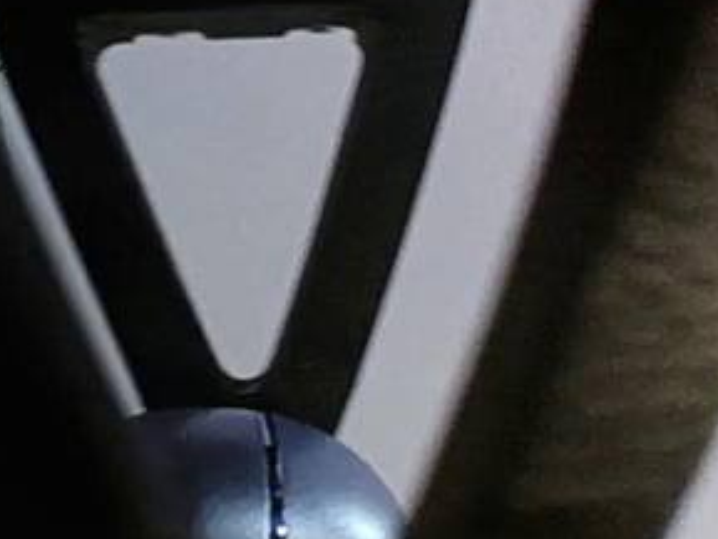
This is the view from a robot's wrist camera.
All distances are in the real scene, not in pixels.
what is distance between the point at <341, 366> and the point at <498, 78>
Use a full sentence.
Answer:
The segment joining the point at <341, 366> and the point at <498, 78> has a length of 61.4cm.
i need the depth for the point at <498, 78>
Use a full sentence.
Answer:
Measured from the camera, the point at <498, 78> is 66.8cm away.
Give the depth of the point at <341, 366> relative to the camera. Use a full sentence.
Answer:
The distance between the lens and the point at <341, 366> is 8.7cm.
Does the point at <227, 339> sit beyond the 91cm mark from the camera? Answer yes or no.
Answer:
No.
